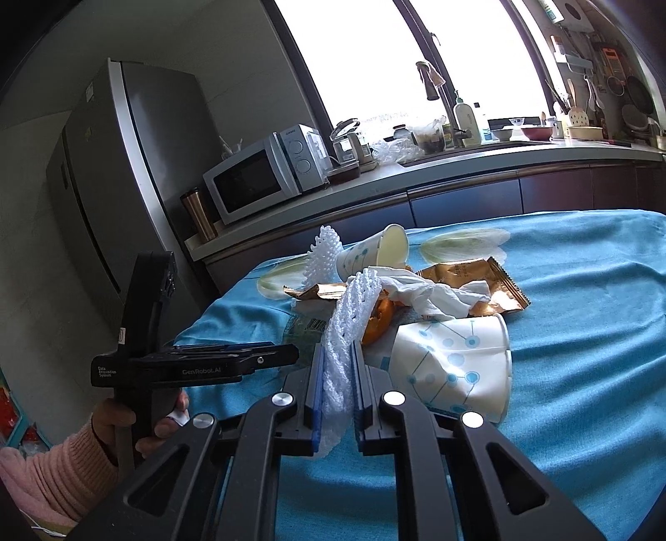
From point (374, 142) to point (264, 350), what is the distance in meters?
1.10

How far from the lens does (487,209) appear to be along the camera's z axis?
58.3cm

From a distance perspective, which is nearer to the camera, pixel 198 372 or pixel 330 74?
pixel 198 372

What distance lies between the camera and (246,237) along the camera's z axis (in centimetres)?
74.9

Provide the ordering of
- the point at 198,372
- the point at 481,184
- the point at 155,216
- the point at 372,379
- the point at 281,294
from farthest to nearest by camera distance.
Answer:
the point at 155,216
the point at 481,184
the point at 281,294
the point at 198,372
the point at 372,379

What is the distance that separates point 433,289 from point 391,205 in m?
0.50

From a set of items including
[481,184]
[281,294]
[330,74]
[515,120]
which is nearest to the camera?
[281,294]

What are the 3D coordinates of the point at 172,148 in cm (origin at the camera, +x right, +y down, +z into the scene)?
(-65.1, -56.2, 76.0)

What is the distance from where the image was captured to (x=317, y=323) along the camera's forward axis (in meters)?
0.23

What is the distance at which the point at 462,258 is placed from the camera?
0.30m

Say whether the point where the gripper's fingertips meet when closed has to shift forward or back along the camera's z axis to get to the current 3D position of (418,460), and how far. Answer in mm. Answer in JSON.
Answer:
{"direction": "back", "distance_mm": 80}

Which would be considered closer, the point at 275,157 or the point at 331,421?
the point at 331,421

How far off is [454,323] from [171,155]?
109.1 centimetres

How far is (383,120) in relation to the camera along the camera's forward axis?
3.416 feet

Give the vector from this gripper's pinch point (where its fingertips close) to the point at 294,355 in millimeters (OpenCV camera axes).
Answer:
(-35, 21, 82)

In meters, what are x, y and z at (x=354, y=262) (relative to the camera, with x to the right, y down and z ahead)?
(0.022, -0.030, 0.292)

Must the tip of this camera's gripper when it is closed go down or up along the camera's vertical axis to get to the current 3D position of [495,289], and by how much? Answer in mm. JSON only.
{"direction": "up", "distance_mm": 35}

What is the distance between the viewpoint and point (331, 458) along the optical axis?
0.14 meters

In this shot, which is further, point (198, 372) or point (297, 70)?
point (297, 70)

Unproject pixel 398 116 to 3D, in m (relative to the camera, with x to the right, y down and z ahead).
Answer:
(0.315, -0.852, 1.030)

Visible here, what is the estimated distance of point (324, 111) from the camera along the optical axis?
3.458 feet

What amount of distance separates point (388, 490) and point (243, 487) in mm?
113

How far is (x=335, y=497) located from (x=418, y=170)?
0.66 m

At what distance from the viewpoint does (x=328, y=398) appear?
9.8cm

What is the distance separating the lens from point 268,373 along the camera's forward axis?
24.8 cm

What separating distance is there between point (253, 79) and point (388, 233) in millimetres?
1260

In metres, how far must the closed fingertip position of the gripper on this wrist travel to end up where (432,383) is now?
0.06
